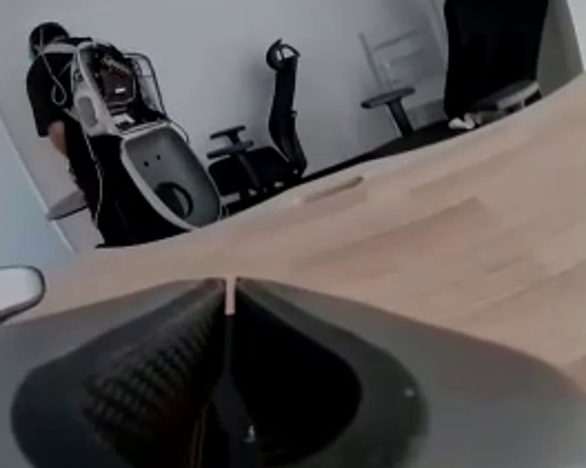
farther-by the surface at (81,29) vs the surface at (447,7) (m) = 0.49
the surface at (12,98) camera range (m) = 1.89
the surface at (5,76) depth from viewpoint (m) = 1.82
